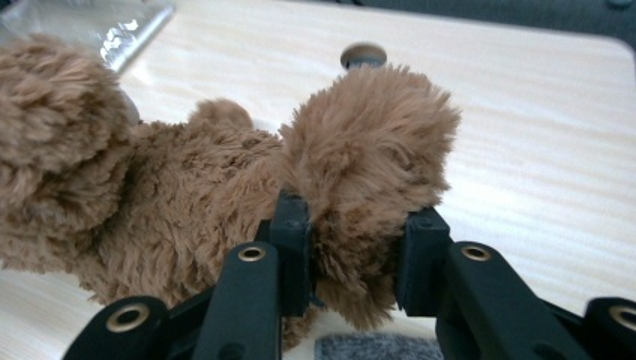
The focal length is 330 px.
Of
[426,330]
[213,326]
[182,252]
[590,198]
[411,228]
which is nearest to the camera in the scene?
[213,326]

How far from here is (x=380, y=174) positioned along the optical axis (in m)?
0.087

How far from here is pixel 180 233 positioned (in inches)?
6.03

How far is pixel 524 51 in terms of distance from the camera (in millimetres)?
332

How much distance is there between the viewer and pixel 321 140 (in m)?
0.091

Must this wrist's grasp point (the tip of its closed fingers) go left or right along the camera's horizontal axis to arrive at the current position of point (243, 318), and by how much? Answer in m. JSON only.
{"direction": "left", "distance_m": 0.021}

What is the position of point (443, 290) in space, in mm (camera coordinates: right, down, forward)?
(31, 27, 79)

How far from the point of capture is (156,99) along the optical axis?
356mm

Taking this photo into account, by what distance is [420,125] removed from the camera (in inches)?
3.46

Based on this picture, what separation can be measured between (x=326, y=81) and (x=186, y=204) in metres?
0.229

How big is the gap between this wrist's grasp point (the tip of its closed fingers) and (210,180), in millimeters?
72

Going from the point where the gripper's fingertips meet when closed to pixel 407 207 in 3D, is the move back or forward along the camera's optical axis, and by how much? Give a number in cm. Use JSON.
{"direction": "back", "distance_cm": 2.6}

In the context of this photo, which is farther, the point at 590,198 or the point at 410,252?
the point at 590,198

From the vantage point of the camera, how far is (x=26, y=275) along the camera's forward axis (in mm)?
268

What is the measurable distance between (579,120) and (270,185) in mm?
299

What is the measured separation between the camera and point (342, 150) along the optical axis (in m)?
0.088

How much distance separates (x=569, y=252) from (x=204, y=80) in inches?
14.59

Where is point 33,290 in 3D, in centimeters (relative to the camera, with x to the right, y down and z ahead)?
(-22.9, 8.9, 26.2)

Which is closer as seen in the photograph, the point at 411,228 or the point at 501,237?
the point at 411,228

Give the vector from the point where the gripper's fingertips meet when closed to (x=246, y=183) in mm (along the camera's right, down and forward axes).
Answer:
(-37, -5, 19)

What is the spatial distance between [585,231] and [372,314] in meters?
0.229

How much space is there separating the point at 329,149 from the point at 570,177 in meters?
0.261

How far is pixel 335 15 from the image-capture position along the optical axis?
39.5 cm

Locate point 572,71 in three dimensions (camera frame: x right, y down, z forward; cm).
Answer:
(24.5, -10.5, 31.1)

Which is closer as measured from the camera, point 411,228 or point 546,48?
point 411,228

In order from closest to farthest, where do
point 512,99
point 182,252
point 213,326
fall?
1. point 213,326
2. point 182,252
3. point 512,99

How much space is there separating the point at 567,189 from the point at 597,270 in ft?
0.207
